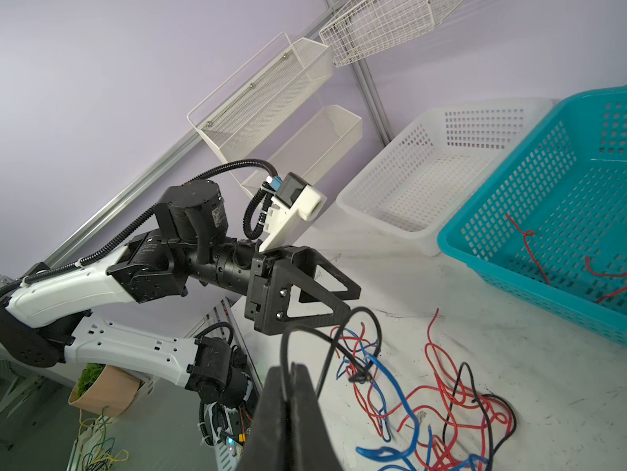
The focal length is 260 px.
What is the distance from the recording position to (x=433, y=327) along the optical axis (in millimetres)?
453

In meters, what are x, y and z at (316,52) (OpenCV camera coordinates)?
(0.002, -0.394, 0.599)

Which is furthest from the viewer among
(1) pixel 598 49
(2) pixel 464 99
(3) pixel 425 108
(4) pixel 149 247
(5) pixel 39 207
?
(3) pixel 425 108

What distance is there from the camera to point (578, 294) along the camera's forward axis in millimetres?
387

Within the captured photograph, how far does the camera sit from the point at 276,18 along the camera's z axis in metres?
0.644

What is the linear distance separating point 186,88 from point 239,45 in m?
0.165

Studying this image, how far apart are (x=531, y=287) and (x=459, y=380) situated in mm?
154

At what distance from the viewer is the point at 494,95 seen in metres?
0.595

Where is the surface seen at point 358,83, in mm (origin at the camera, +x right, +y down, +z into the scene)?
(133, -435, 815)

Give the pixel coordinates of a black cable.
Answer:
[282,346]

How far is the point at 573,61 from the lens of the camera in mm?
472

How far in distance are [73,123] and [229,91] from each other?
345mm

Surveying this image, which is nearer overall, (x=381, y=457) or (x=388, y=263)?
(x=381, y=457)

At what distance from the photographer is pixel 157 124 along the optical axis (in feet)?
1.899

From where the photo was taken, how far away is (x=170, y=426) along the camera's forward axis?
0.582 m

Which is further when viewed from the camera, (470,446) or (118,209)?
(118,209)

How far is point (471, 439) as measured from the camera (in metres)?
0.349

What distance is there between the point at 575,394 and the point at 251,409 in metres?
0.470
